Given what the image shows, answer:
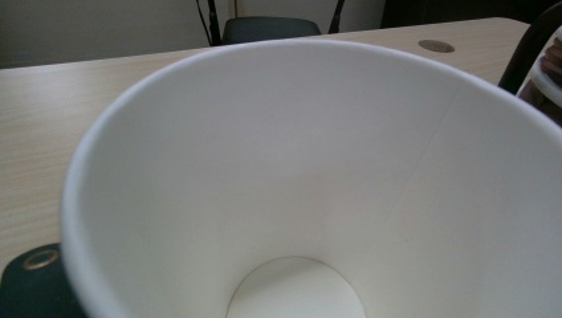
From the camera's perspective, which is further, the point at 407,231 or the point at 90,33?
the point at 90,33

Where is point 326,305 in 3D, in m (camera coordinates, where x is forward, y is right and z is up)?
(0.128, 0.020, -0.065)

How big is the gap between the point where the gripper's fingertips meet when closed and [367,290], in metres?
0.05

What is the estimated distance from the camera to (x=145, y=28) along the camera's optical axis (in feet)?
4.15

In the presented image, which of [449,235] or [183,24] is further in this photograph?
[183,24]

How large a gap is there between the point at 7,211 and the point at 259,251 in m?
0.16

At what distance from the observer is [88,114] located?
249mm

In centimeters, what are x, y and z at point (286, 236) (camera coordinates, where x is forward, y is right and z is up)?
(13.2, 0.3, -3.5)

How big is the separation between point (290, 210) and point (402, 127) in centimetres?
5.5

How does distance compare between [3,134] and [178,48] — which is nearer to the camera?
[3,134]

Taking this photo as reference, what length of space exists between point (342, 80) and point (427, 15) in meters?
1.52

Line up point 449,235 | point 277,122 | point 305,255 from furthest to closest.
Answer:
point 305,255 > point 277,122 > point 449,235

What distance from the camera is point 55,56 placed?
47.66 inches

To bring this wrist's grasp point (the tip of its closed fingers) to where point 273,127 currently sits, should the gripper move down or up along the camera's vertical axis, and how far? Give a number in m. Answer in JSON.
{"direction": "up", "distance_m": 0.020}

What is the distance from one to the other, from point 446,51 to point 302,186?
396 mm

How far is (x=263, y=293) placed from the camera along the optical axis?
129 mm

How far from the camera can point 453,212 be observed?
0.08m

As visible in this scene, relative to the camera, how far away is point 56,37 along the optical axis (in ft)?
3.85

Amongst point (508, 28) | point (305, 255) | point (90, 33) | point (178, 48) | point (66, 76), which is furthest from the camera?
point (178, 48)

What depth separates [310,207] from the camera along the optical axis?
4.71 inches

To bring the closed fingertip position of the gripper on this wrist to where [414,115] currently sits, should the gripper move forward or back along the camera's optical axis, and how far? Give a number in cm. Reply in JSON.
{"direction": "back", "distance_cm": 2.8}

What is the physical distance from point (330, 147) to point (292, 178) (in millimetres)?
19

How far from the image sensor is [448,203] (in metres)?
0.08

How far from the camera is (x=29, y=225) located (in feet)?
0.54

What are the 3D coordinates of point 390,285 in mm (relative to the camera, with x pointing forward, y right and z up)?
(104, 39, -46)

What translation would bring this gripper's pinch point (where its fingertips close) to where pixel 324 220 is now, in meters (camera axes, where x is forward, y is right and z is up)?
(0.010, 0.009, -0.019)
